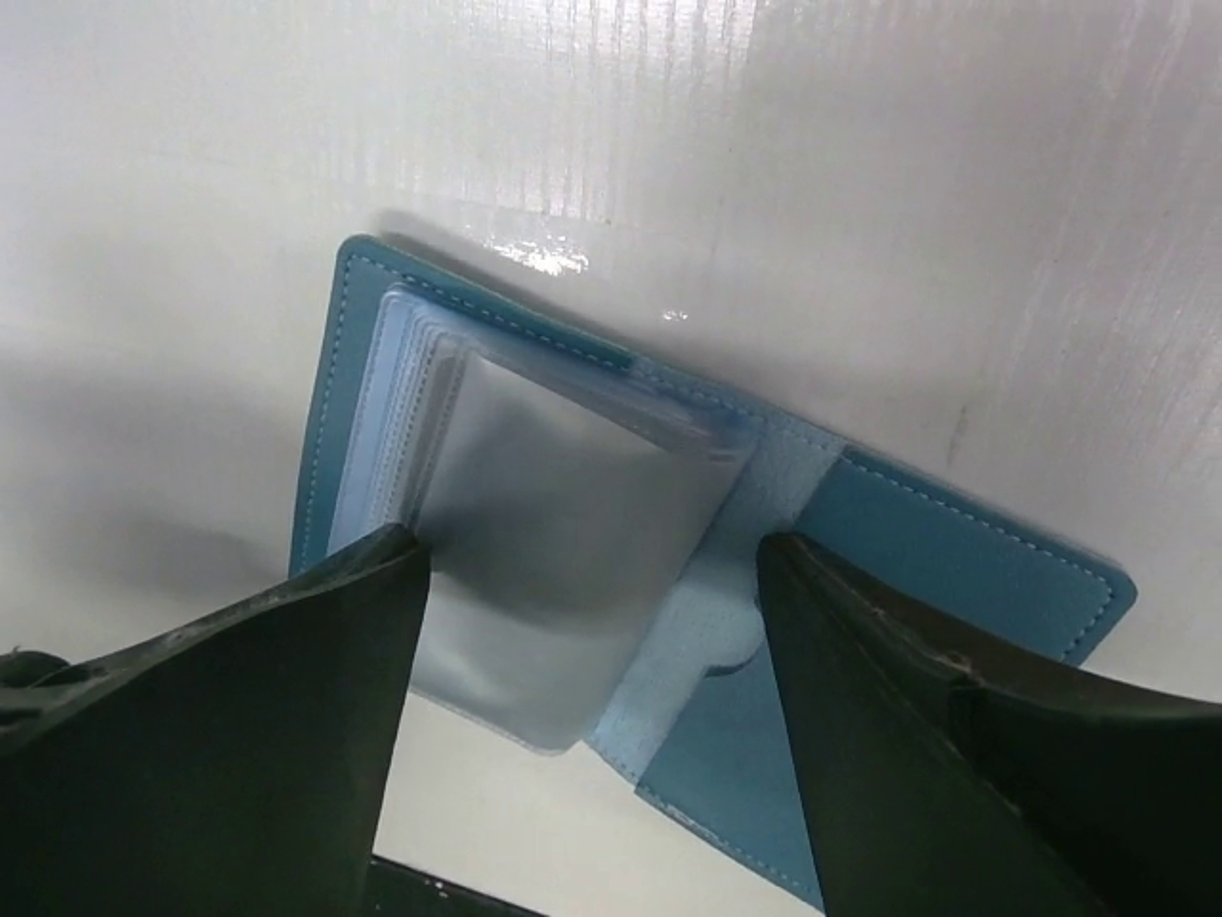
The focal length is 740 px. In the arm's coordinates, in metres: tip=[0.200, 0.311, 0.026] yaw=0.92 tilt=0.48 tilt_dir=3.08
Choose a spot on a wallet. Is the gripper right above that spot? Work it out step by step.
Wallet: pixel (592, 488)
Going straight down, the gripper lands at: (603, 552)
Error right in the image ≈ -0.002 m
Error up in the image ≈ 0.015 m
Image right, in the arm's axes = (cos(yaw), sin(yaw)) = (cos(0.92), sin(0.92)) = (0.606, 0.796)
Image up, in the arm's axes = (-sin(yaw), cos(yaw)) = (-0.796, 0.606)
Move = error right * image right + error up * image up = -0.002 * (0.606, 0.796) + 0.015 * (-0.796, 0.606) = (-0.013, 0.007) m
Target = tip + move = (0.200, 0.311) + (-0.013, 0.007) = (0.187, 0.318) m
Length of the move = sqrt((-0.013)^2 + 0.007^2) = 0.015 m
Lined up (within 0.02 m)? 0.015 < 0.02, so yes
